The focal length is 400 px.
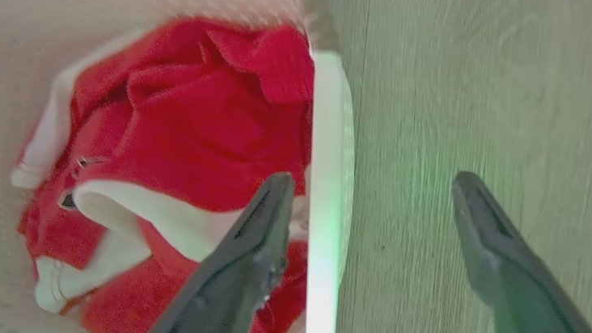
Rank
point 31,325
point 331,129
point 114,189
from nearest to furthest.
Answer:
point 331,129 → point 114,189 → point 31,325

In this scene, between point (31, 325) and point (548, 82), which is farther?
point (31, 325)

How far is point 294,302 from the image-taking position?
0.261 metres

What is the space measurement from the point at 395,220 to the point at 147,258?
169mm

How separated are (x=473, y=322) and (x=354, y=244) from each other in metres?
0.107

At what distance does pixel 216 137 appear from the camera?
0.823 feet

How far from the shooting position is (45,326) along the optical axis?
29.5 cm

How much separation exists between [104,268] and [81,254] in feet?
0.059

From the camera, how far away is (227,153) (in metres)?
0.253

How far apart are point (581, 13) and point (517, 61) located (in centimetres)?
5.8

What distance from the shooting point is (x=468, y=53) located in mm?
270

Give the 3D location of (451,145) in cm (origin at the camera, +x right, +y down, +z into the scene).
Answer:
(11.5, -1.5, 28.2)

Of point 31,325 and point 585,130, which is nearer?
point 585,130

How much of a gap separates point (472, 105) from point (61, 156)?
288mm

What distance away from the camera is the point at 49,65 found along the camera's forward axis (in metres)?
0.300

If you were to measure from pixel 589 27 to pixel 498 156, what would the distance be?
114 millimetres

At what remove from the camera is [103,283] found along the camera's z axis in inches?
11.23

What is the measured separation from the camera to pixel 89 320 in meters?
0.283

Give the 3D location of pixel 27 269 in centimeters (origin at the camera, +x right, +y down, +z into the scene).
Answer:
(-18.9, 7.2, 32.4)

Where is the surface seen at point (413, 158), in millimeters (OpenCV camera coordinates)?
(88, -5, 292)

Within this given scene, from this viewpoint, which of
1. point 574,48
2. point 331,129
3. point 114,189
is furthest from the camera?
point 574,48

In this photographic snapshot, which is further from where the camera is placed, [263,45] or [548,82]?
[548,82]

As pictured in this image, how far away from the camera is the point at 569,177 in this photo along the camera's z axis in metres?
0.260
